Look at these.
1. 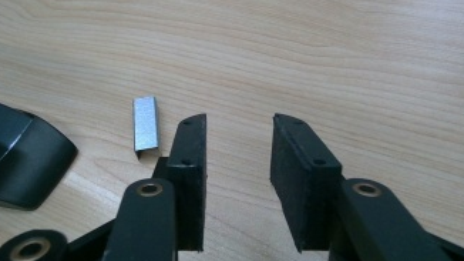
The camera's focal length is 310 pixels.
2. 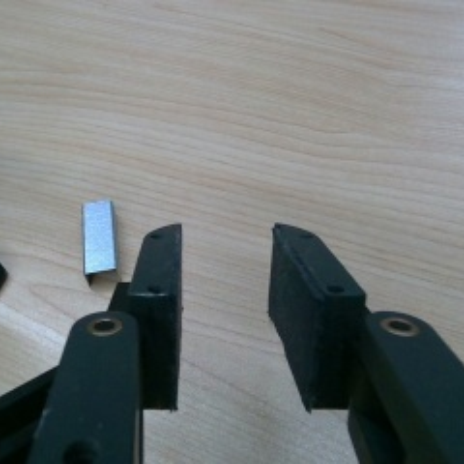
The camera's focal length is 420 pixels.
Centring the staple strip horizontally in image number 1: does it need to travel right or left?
right
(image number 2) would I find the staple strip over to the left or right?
left
